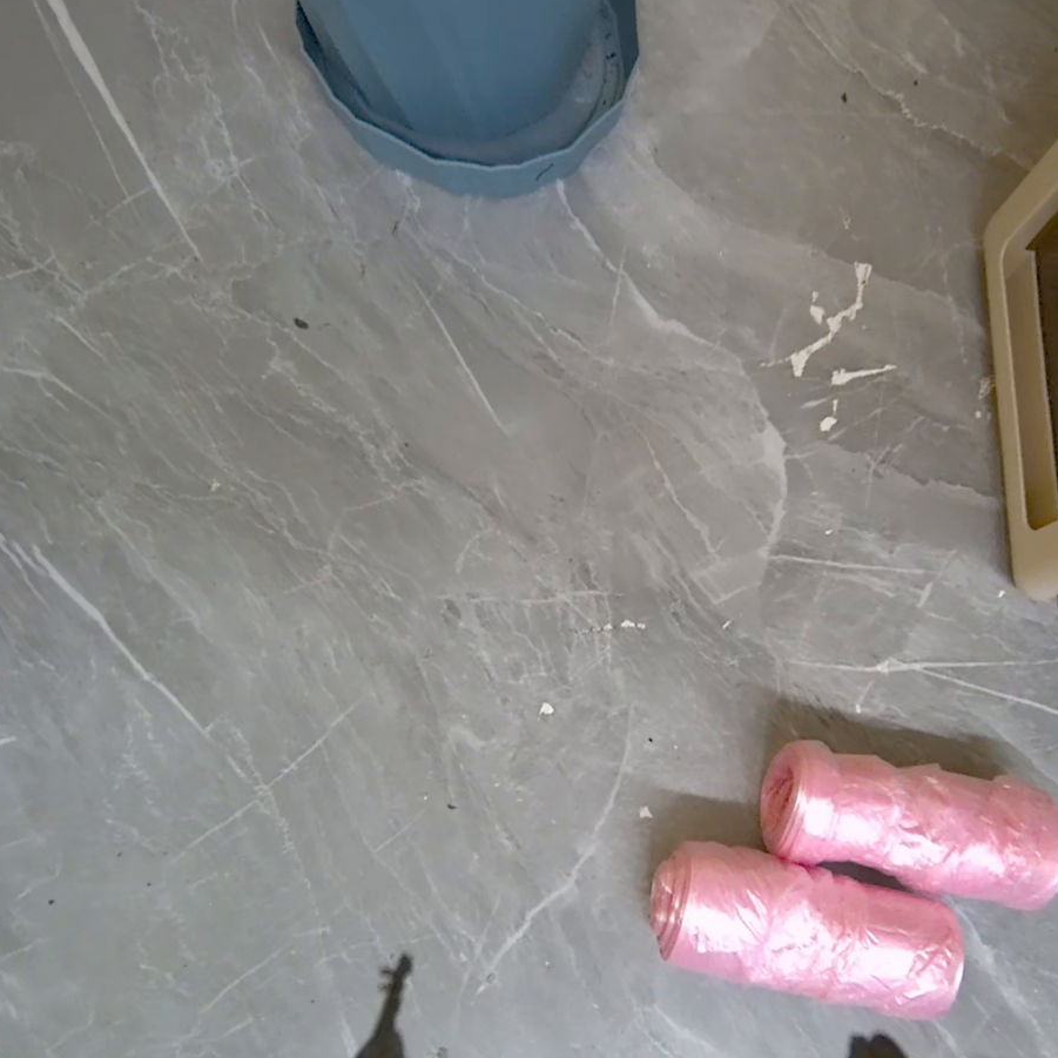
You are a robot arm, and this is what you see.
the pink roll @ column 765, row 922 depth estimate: 25 cm
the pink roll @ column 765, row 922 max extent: 10 cm
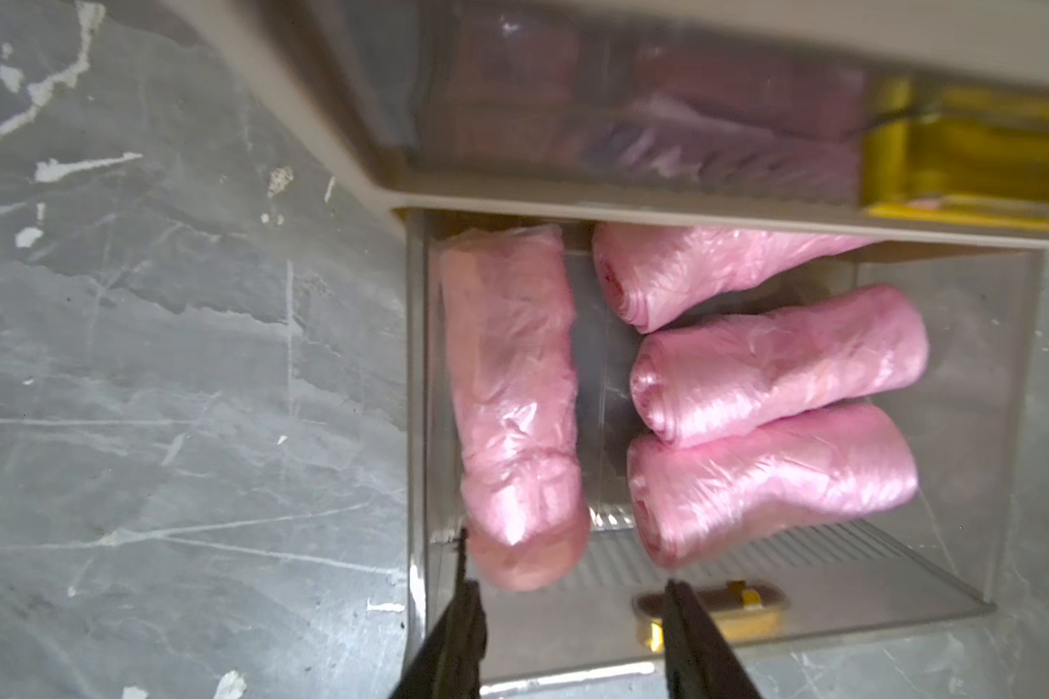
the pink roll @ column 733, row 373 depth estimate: 15 cm
